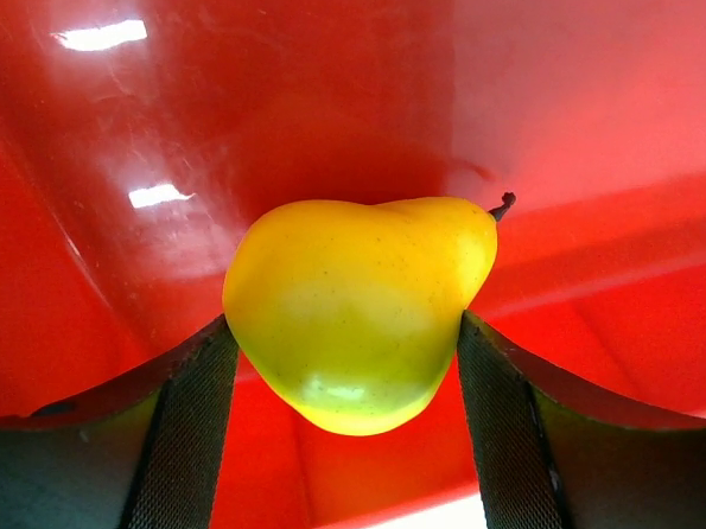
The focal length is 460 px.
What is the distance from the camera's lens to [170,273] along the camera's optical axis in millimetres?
174

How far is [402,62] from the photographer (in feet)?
0.478

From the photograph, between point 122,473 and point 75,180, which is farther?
point 75,180

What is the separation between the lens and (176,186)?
0.154 metres

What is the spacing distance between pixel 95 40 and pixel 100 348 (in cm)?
10.1

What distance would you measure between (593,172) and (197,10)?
0.158 metres

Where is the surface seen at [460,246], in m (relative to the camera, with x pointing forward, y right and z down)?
(0.146, 0.034, -0.006)

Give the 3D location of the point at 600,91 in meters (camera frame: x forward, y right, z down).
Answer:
(0.167, 0.090, -0.063)

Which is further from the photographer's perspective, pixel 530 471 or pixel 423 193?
pixel 423 193

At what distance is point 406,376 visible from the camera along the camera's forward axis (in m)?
0.124

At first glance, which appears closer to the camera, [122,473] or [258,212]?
[122,473]

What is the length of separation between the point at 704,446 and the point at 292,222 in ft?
0.334

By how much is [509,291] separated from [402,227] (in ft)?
0.356

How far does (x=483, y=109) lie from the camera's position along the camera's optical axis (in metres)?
0.161

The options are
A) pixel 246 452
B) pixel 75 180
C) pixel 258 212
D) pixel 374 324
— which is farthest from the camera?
pixel 246 452

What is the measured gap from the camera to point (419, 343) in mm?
124

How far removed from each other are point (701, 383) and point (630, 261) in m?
0.062

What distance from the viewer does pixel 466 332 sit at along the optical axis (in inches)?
5.15

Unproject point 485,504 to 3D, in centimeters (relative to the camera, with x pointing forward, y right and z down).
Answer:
(11.0, 3.2, 5.7)

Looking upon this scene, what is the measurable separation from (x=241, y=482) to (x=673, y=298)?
213 mm

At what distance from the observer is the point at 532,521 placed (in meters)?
0.083

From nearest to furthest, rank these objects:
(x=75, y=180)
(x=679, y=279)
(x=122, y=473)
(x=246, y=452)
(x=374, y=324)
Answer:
(x=122, y=473), (x=374, y=324), (x=75, y=180), (x=246, y=452), (x=679, y=279)

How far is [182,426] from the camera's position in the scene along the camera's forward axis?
0.091m
